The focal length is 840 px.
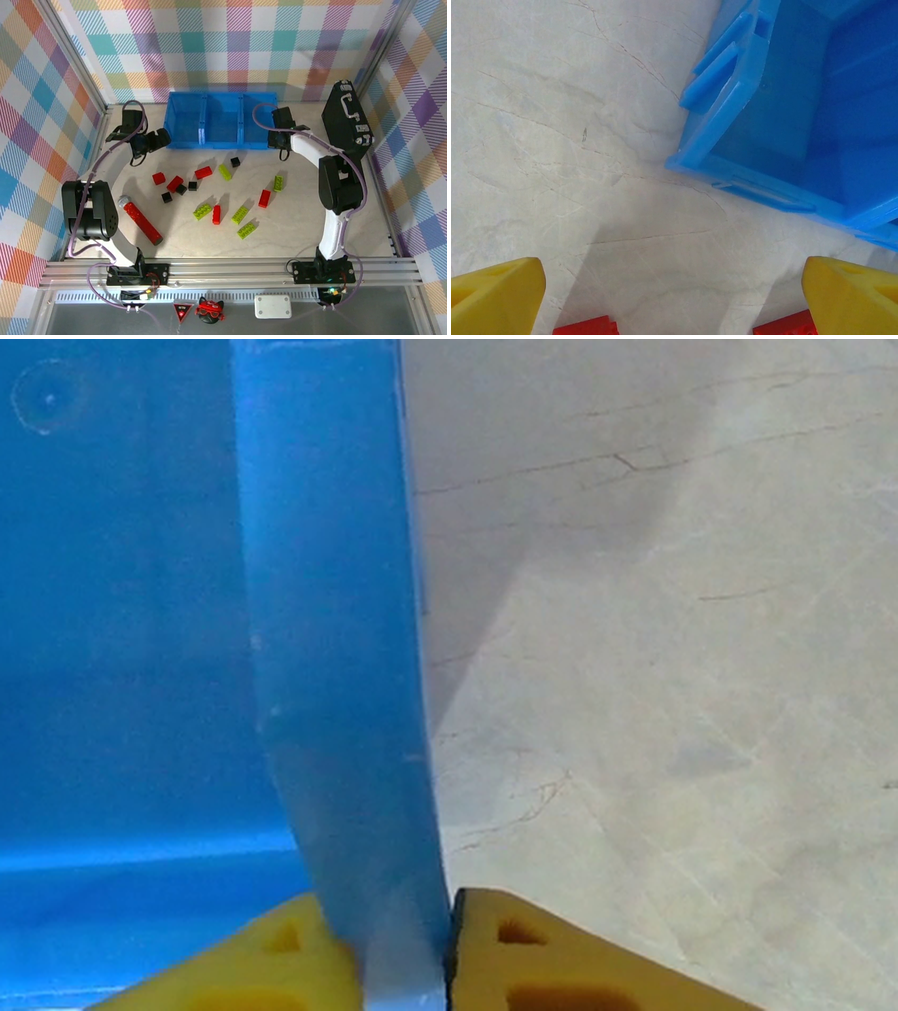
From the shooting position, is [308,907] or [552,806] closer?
[308,907]

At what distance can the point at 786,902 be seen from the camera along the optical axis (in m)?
0.16

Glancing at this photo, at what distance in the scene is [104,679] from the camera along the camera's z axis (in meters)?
0.16

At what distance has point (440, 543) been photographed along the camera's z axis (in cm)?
16.6

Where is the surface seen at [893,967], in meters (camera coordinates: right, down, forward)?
(0.080, 0.053, 0.158)

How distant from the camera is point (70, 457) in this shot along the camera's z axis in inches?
6.54

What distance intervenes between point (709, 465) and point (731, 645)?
0.04m

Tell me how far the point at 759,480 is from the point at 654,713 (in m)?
0.05

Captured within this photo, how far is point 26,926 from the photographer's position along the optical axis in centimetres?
14.2

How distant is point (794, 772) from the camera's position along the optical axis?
0.16 metres

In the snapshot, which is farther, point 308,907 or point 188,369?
point 188,369

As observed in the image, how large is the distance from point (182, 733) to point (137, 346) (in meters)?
0.08

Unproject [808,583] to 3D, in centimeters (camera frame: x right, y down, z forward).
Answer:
(6.9, -1.8, 16.4)

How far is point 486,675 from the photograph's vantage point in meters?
0.16

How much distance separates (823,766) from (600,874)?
0.05m

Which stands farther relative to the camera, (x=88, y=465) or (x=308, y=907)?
(x=88, y=465)

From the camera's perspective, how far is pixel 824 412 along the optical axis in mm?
167

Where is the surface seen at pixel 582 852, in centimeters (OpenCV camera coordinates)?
(2.5, 3.3, 16.0)

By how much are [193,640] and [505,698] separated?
0.204 ft

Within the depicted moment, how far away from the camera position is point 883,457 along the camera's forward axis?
16.6 centimetres
